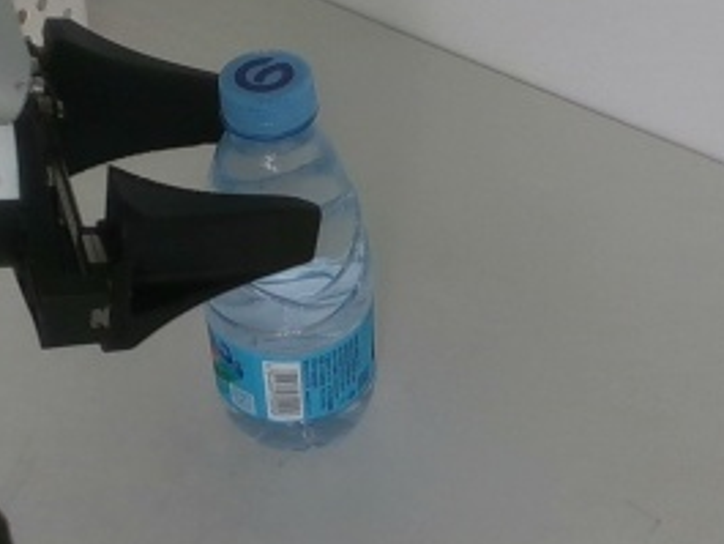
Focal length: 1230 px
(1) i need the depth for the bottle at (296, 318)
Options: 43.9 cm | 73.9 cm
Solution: 43.9 cm
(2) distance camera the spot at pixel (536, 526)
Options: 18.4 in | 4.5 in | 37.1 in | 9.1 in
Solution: 18.4 in
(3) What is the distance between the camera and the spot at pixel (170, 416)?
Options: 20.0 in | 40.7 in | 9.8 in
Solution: 20.0 in
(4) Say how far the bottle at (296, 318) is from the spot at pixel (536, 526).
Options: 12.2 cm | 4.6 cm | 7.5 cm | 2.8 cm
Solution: 12.2 cm
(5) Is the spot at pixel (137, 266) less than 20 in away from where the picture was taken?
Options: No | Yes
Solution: Yes
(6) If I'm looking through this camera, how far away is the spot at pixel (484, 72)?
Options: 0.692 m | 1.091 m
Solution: 0.692 m
